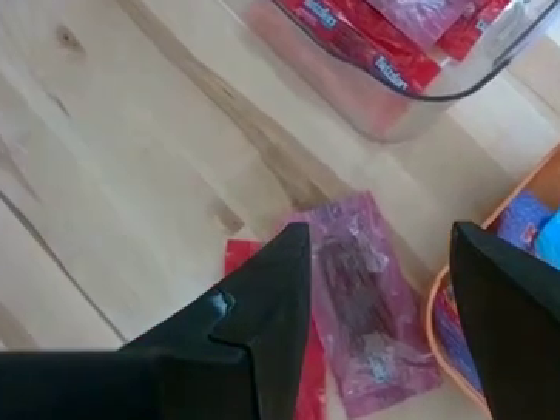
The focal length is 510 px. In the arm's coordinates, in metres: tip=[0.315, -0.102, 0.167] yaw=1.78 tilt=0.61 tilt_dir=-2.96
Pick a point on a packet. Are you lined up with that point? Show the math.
Packet: at (364, 298)
Where the gripper would land, going straight down: (359, 275)
Gap right in the image ~ 0.003 m
Gap up in the image ~ -0.013 m
Image right, in the arm's axes = (cos(yaw), sin(yaw)) = (cos(1.78), sin(1.78)) = (-0.208, 0.978)
Image up, in the arm's axes = (-sin(yaw), cos(yaw)) = (-0.978, -0.208)
Move = gap right * image right + gap up * image up = 0.003 * (-0.208, 0.978) + (-0.013) * (-0.978, -0.208) = (0.012, 0.006) m
Goal = tip + move = (0.315, -0.102) + (0.012, 0.006) = (0.327, -0.096) m
Distance to move = sqrt(0.012**2 + 0.006**2) = 0.013 m
Lined up (within 0.02 m)? 0.013 < 0.02, so yes
